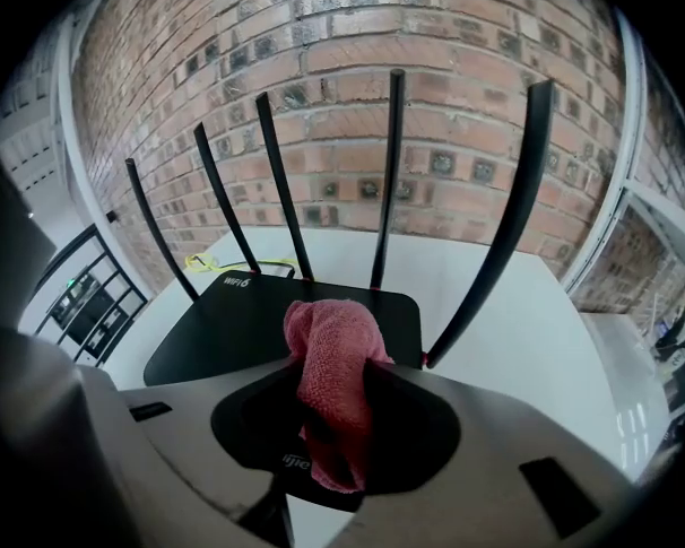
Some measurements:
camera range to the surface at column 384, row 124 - 9 inches
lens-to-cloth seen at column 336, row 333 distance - 4 inches
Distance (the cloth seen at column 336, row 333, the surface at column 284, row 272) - 8 inches
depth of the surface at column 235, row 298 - 7 inches
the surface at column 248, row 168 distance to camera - 13 inches
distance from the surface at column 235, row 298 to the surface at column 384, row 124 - 14 inches
